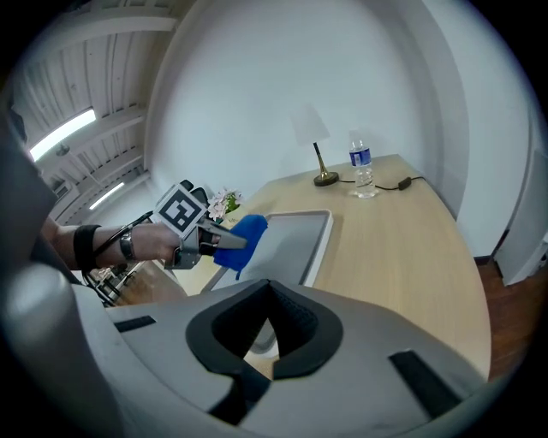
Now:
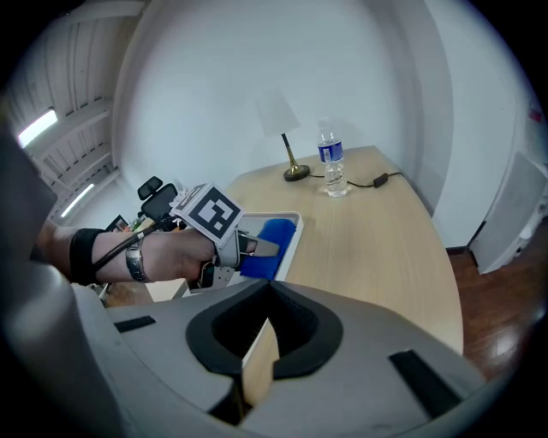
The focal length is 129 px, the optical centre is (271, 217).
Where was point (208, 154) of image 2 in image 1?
[239, 161]
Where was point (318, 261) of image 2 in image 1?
[351, 250]
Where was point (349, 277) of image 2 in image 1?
[381, 263]
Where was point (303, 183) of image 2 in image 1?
[333, 187]
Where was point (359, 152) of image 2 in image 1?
[384, 160]
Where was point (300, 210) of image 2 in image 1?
[331, 211]
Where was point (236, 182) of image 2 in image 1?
[266, 187]
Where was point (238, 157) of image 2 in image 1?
[268, 165]
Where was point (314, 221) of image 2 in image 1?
[345, 222]
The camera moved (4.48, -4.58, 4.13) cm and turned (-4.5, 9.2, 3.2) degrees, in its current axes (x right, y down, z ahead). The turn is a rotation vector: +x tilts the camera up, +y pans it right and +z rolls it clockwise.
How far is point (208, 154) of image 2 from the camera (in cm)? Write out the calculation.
Same point in image 1: (239, 161)
Lens distortion: too large to triangulate
Estimated depth ≈ 103.4 cm
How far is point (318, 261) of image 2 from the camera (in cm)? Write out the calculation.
Same point in image 1: (351, 250)
Lens distortion: too large to triangulate
Estimated depth ≈ 25.0 cm
